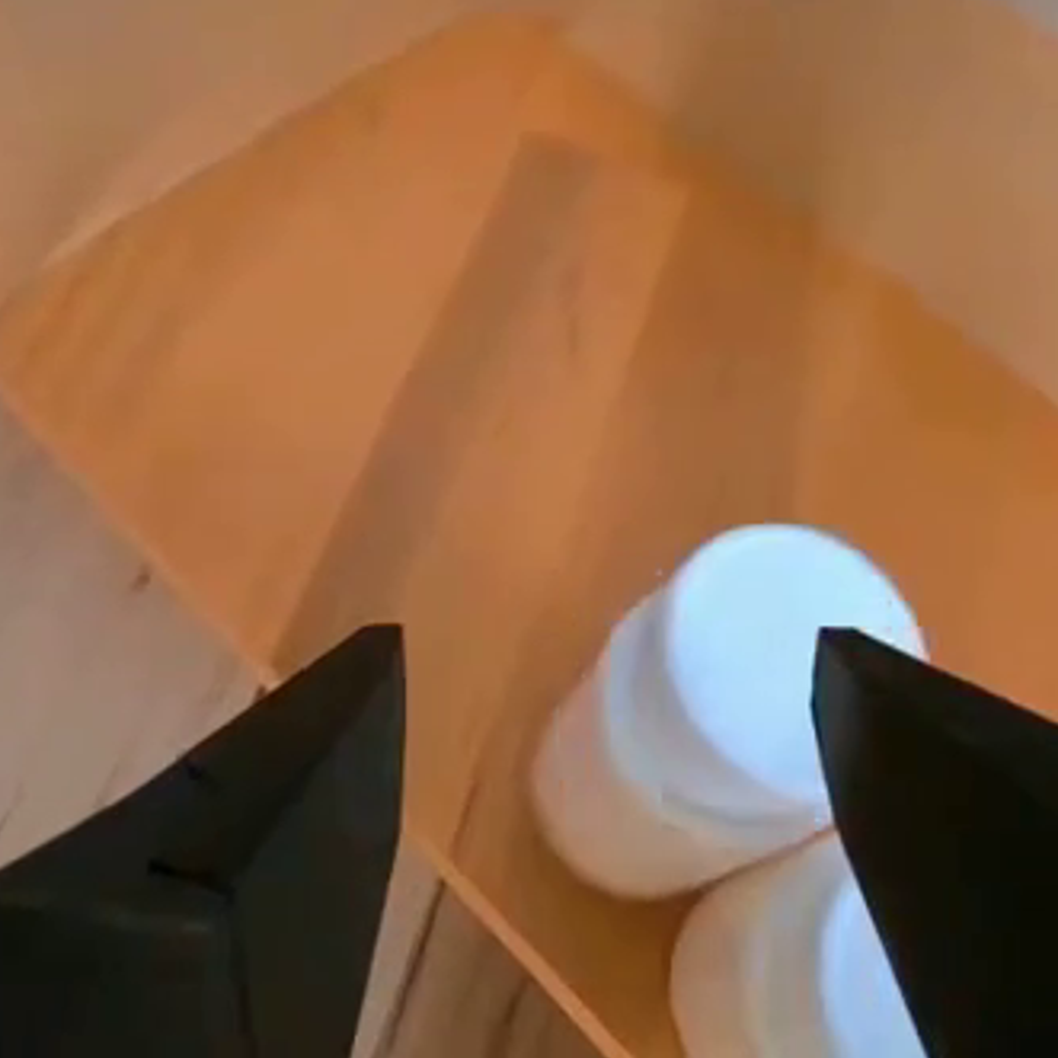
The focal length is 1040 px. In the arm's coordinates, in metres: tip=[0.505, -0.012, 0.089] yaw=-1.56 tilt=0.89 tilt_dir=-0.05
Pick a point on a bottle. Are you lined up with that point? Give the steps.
Bottle: at (676, 775)
Spot straight below the gripper: (579, 775)
Error right in the image ≈ 0.009 m
Error up in the image ≈ -0.005 m
Image right, in the arm's axes = (cos(yaw), sin(yaw)) = (cos(-1.56), sin(-1.56)) = (0.011, -1.000)
Image up, in the arm's axes = (-sin(yaw), cos(yaw)) = (1.000, 0.011)
Move = error right * image right + error up * image up = 0.009 * (0.011, -1.000) + (-0.005) * (1.000, 0.011) = (-0.005, -0.009) m
Target = tip + move = (0.505, -0.012) + (-0.005, -0.009) = (0.500, -0.021) m
Distance to move = sqrt((-0.005)^2 + (-0.009)^2) = 0.010 m
Lined up (within 0.02 m)? 0.010 < 0.02, so yes
